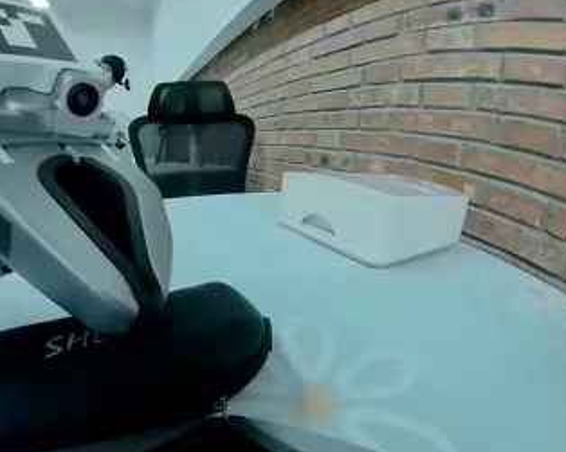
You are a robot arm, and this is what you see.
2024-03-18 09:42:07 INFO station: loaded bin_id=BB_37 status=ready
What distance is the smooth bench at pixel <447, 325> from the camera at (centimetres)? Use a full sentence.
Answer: Relative to the camera, the smooth bench at pixel <447, 325> sits at a depth of 21.4 cm.
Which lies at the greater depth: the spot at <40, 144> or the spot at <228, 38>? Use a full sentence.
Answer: In terms of distance to the camera, between the spot at <40, 144> and the spot at <228, 38> the larger belongs to the spot at <228, 38>.
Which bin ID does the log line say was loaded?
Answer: BB_37
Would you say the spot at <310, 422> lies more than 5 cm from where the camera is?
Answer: Yes
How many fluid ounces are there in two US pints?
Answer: Two US pints equal 32 US fluid ounces.
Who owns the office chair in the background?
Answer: Can't tell from the photo
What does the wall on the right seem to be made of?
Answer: Brick
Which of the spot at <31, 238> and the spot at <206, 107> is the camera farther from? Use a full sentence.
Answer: In this photo, of the spot at <31, 238> and the spot at <206, 107>, the more distant one is the spot at <206, 107>.
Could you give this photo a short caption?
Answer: A robot gripper with a black case reaches over a pale table near a wall and an office chair.
